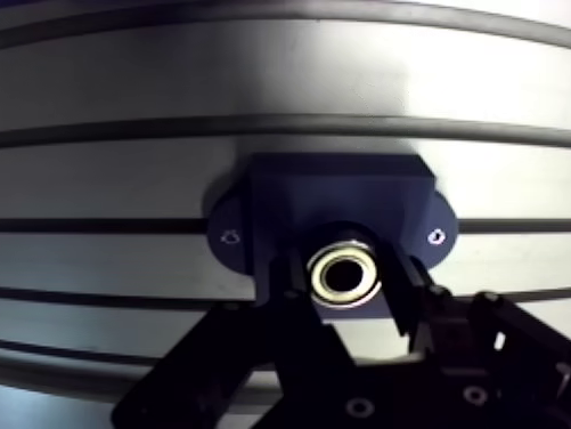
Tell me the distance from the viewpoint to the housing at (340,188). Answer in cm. About 17.3 cm.
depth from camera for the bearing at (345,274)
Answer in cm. About 18.3 cm.
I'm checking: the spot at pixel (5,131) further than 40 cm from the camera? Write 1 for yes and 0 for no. 0
